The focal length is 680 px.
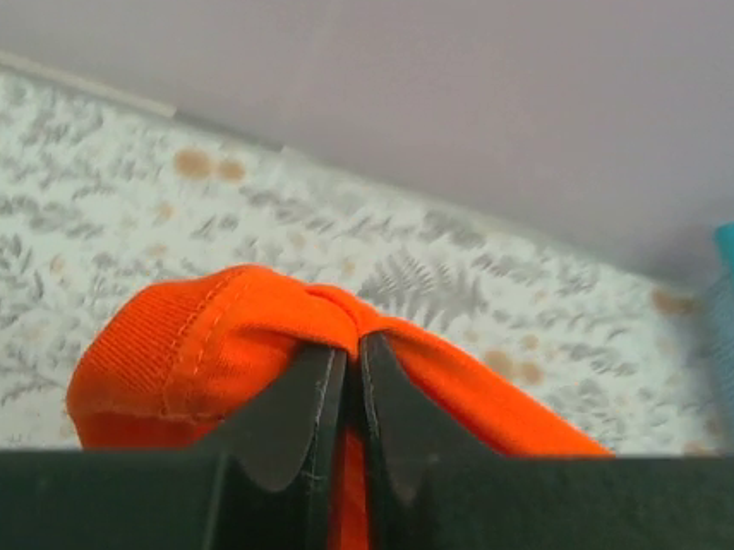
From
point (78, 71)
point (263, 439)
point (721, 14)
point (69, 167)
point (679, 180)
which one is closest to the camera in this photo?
point (263, 439)

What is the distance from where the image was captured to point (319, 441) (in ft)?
0.271

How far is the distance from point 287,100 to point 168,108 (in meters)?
0.131

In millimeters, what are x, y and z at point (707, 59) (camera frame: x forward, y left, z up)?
(632, -323, 205)

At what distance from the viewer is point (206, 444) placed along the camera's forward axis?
0.081 meters

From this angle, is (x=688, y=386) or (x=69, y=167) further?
(x=688, y=386)

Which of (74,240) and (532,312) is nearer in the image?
(74,240)

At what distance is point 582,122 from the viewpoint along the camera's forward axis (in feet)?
2.325

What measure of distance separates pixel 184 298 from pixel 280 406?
44 millimetres

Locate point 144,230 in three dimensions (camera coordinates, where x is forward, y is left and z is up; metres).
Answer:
(0.640, 0.213, 0.043)

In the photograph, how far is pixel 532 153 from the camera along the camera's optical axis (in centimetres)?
75.0

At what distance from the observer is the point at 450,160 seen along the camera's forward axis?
2.525 feet

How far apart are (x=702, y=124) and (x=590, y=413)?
33.0 cm

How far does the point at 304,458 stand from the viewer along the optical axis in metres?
0.075

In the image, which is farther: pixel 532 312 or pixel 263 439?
pixel 532 312

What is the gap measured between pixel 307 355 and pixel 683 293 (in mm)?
886

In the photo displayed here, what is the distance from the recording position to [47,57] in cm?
68.7

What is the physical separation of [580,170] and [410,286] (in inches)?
9.48

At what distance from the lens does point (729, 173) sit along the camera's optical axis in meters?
0.757

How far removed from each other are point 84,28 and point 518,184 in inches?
19.71

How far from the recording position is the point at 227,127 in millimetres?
740

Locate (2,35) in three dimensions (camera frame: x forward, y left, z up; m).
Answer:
(0.665, 0.371, 0.244)

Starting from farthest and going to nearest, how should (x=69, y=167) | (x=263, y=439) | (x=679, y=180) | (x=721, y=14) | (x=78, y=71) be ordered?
(x=679, y=180) > (x=78, y=71) > (x=69, y=167) > (x=721, y=14) > (x=263, y=439)
